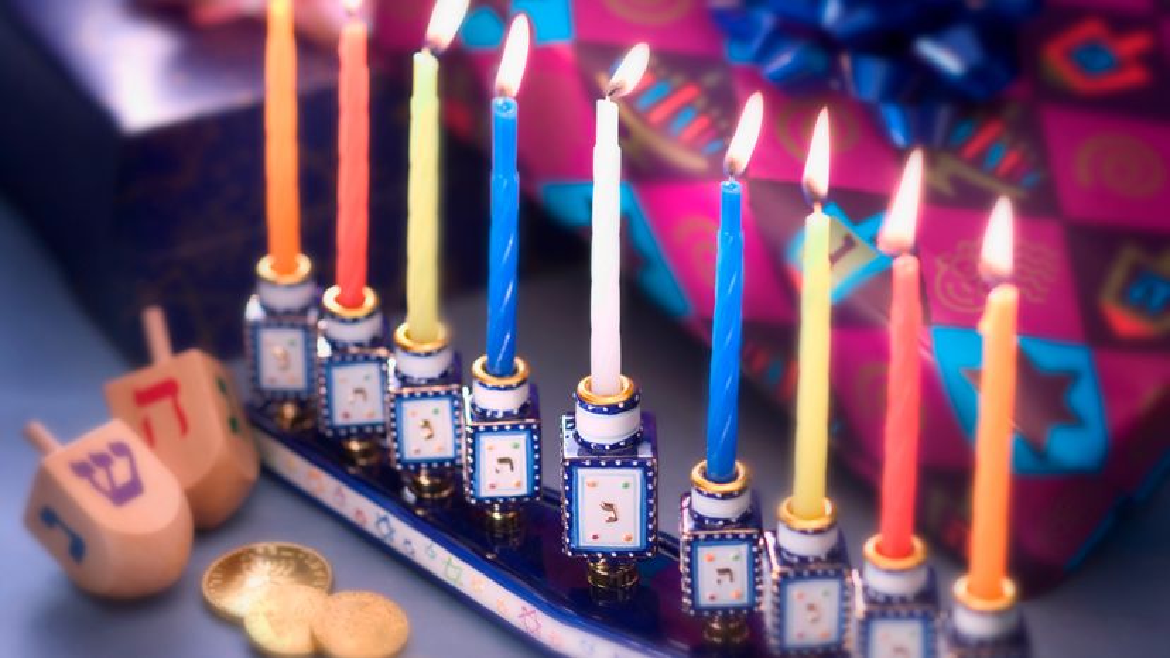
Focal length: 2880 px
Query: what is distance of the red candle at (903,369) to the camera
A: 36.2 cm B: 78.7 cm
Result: B
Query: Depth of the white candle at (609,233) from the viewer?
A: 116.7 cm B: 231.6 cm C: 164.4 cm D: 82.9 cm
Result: D
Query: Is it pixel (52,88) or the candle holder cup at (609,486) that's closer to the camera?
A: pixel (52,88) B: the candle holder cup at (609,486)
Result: B
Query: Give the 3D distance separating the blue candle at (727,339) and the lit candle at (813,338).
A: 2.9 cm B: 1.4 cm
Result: A
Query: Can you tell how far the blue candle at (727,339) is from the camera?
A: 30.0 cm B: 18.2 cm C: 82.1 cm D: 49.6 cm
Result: C
